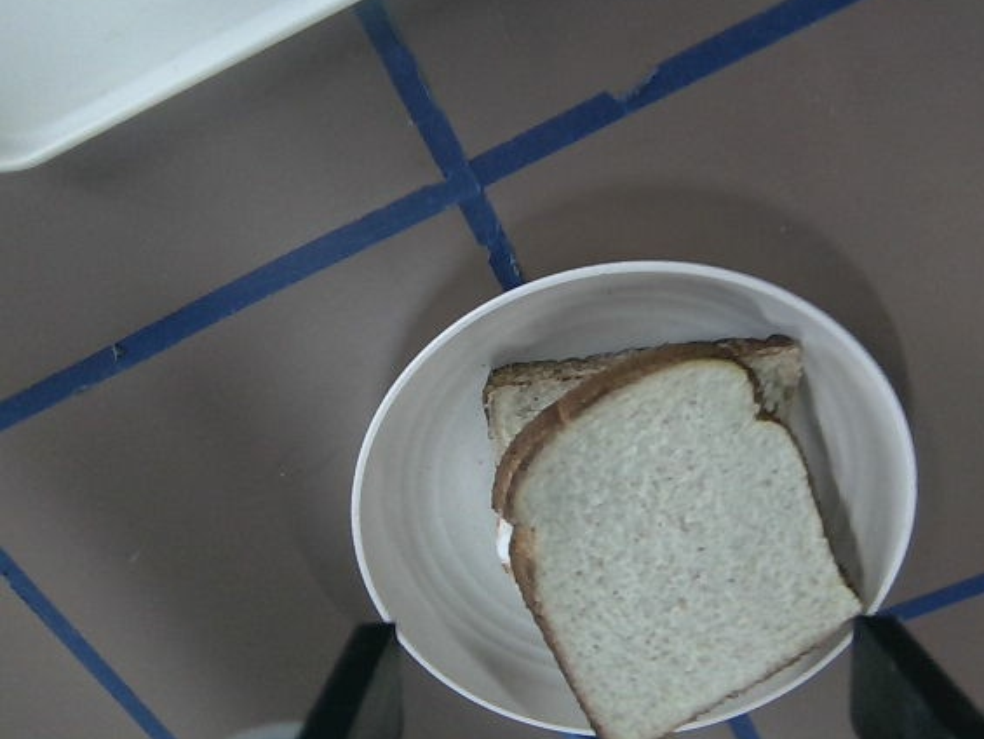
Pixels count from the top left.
Q1. Okay so which is closer to the fingers, the plate seen at (x=424, y=520) or the bread seen at (x=674, y=569)? Answer in a sentence.
A1. The bread is nearest.

